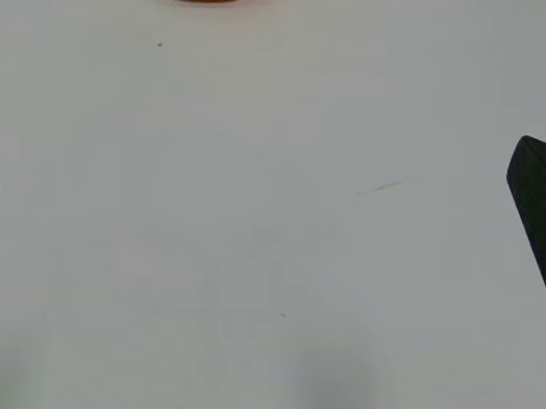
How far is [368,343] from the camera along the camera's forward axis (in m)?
0.226

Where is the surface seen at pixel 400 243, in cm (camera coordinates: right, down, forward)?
(4.6, 1.4, 25.8)

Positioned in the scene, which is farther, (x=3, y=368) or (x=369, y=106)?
(x=369, y=106)

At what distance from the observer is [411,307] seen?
23.7 centimetres

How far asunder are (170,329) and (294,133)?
11.4 cm

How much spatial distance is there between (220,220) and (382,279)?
0.063m

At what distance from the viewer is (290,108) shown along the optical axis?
311 mm

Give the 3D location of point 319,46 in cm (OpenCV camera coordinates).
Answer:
(2.3, -8.2, 35.1)

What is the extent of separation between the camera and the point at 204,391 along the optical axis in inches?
8.17

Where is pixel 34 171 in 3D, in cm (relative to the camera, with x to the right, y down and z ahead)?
(-9.8, -1.4, 26.7)

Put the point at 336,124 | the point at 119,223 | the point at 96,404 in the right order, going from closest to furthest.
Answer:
the point at 96,404 < the point at 119,223 < the point at 336,124

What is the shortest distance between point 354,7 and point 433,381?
23.5cm

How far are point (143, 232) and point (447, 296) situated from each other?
4.35 inches

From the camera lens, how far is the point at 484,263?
254 millimetres

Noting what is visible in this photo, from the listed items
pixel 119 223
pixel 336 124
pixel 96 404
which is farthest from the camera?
pixel 336 124

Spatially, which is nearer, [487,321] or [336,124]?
[487,321]

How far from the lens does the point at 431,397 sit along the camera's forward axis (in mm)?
215

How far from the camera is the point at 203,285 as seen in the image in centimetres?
23.5

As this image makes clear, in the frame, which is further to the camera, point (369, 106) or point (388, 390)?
point (369, 106)

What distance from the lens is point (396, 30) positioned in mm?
368

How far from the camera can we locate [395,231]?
0.262m

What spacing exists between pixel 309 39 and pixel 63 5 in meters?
0.140

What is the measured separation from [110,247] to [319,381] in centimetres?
8.8
